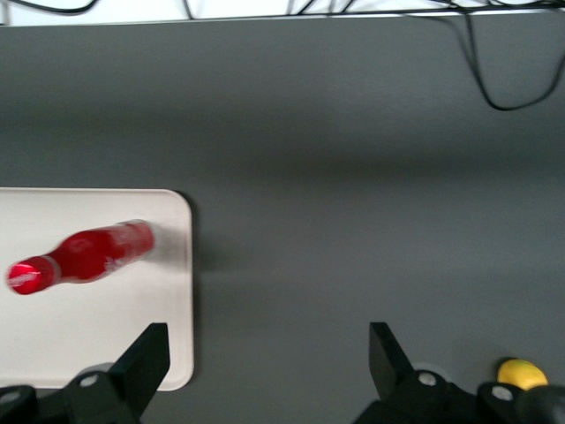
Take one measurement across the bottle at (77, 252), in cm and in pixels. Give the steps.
Physical size ≈ 4.6 cm
Edges: (69, 236), (91, 281)
Size in pixels = √((91 - 69)² + (281 - 236)²) = 50 px
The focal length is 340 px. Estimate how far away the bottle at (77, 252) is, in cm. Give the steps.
Distance from the camera = focal length · physical size / size in pixels = 340 · 4.6 / 50 = 31.3 cm
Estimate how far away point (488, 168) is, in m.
0.42
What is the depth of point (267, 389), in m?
0.45
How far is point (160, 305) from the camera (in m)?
0.44
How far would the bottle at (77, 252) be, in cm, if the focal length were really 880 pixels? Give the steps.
Distance from the camera = focal length · physical size / size in pixels = 880 · 4.6 / 50 = 81.0 cm
